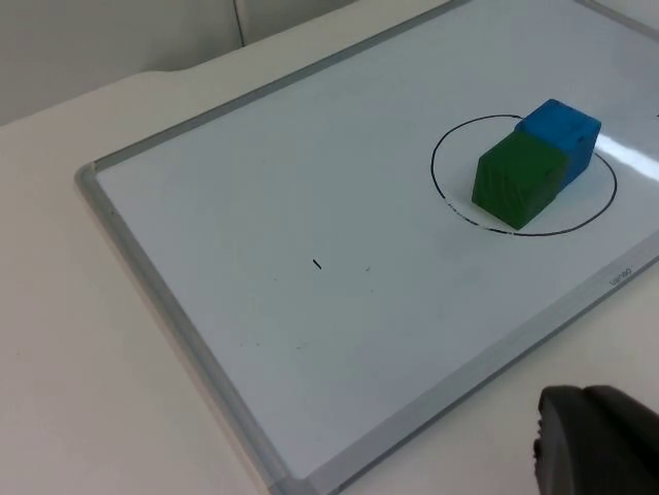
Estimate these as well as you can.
In this picture, how far from the camera is the circle near [450, 198]? 0.542 m
Is distance camera to the point at [211, 262] smaller than 0.2 m? Reply YES or NO. NO
How far is the point at [24, 122] from me, looking through this camera? 0.663 m
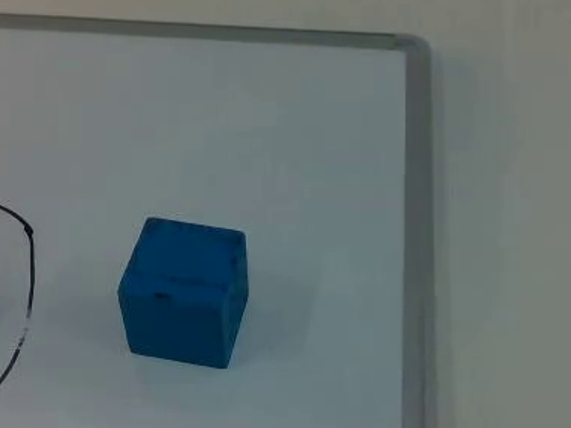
In this picture, how far from the camera is the blue cube near [182, 292]? 0.423 m
Is distance camera to the point at [116, 170] smaller than 0.23 m? Reply YES or NO. NO
How far is the point at [545, 245] from me, looking through this camera? 0.519 m
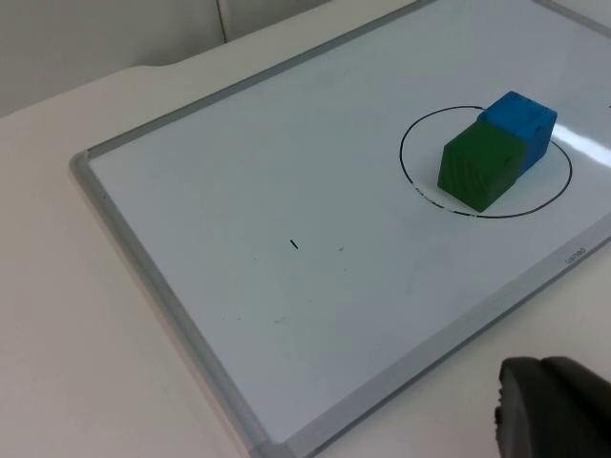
In this picture, how far from the camera is the green cube near [479, 167]? 0.482 m
Is distance camera to the point at [42, 241] smaller than 0.91 m? Reply YES or NO. YES
How far is the circle near [405, 157] from me, looking through this camera? 0.565 m
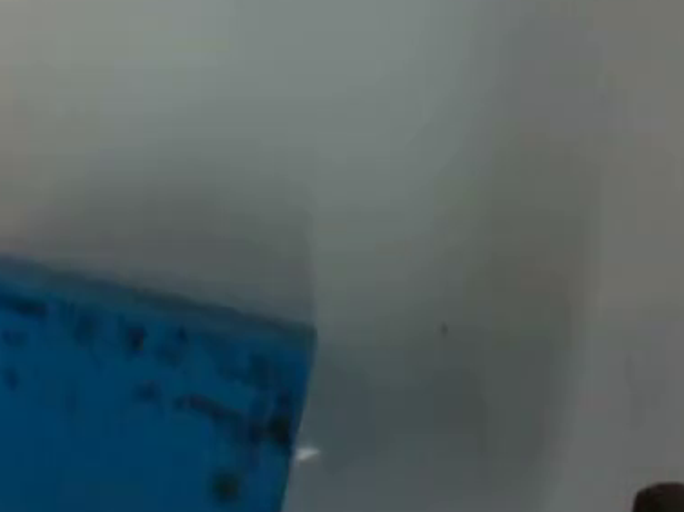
In this picture, how far from the camera is the point at [541, 451]? 0.159 m
Is distance camera to the point at [9, 249] smaller than 0.2 m? Reply YES or NO. YES
How far is the point at [568, 491] from me, looking through this camera? 0.159 m
